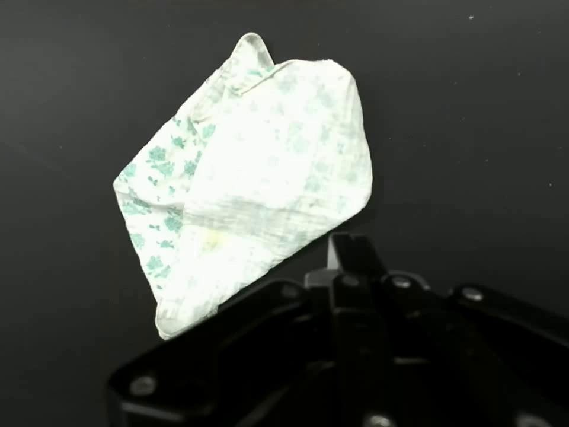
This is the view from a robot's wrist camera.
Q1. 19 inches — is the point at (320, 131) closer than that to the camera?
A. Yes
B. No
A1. A.

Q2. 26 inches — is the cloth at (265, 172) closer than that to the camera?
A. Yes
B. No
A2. A.

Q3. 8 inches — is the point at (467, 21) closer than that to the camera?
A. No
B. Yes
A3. A.

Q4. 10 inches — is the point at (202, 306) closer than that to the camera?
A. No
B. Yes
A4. A.

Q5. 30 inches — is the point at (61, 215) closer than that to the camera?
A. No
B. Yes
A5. B.

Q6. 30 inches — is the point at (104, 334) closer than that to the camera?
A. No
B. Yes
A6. B.

